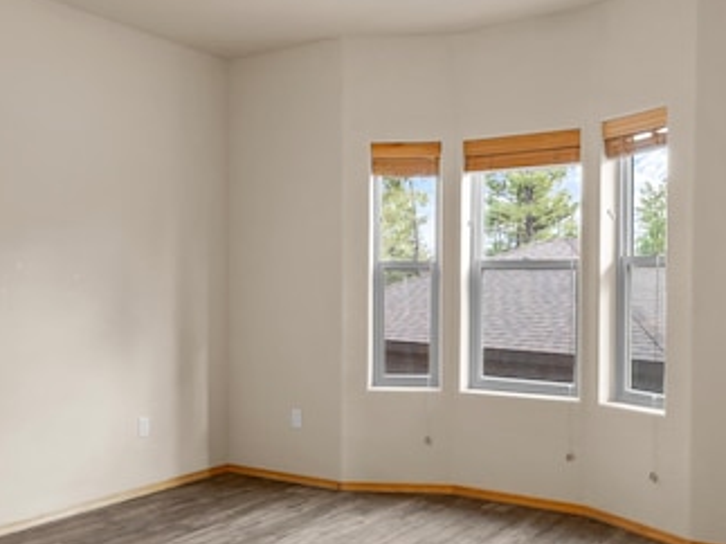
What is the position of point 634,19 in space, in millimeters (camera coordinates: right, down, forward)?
(1446, -1341, 4052)

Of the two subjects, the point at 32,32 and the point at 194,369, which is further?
the point at 194,369

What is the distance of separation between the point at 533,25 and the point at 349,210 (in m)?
1.59

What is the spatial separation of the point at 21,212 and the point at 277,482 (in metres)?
2.32

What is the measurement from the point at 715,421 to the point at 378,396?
2.08m

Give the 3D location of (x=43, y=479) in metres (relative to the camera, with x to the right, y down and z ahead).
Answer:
(-1.75, 1.15, 4.36)

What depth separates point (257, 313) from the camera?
5381 mm

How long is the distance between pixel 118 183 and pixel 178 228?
0.53 m

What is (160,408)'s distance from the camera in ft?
16.5

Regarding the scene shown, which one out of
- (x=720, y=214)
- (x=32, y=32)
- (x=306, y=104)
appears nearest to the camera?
(x=720, y=214)

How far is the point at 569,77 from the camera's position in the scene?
14.5 ft

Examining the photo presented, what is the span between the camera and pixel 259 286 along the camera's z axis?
537cm

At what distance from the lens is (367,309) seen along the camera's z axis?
500 cm

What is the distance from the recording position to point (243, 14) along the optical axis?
4.63 meters

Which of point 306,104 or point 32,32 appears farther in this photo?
point 306,104

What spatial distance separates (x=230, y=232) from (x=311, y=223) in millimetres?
709

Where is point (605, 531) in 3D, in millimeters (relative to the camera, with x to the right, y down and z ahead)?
(1296, 1384, 4028)

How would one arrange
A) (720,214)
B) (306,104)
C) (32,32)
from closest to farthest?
(720,214)
(32,32)
(306,104)

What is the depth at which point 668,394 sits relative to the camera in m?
3.82

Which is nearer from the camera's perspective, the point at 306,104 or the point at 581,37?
the point at 581,37

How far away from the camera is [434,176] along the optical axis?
194 inches

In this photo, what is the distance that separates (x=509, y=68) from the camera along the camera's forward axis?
183 inches

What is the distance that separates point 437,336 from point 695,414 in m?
1.74
